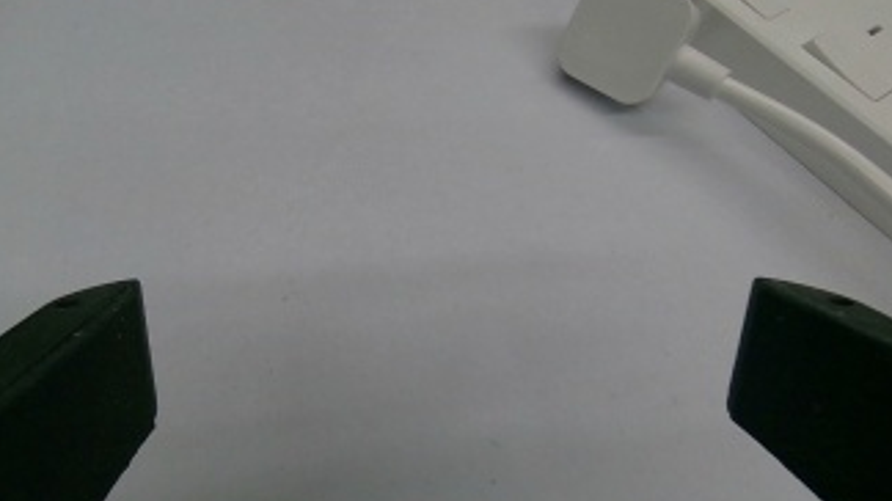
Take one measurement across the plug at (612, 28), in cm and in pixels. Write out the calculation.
Real size ≈ 3.6 cm
Opposite edges: (577, 11), (673, 59)
Size in the image = sqrt((673 - 577)^2 + (59 - 11)^2) = 107 px
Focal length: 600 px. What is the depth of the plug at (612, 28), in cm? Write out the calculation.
Distance from the camera = focal length * real size / size in the image = 600 * 3.6 / 107 = 20.2 cm
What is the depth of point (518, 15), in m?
0.23
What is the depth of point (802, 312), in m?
0.08
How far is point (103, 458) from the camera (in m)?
0.08
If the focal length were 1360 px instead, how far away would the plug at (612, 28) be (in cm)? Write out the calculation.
Distance from the camera = focal length * real size / size in the image = 1360 * 3.6 / 107 = 45.8 cm
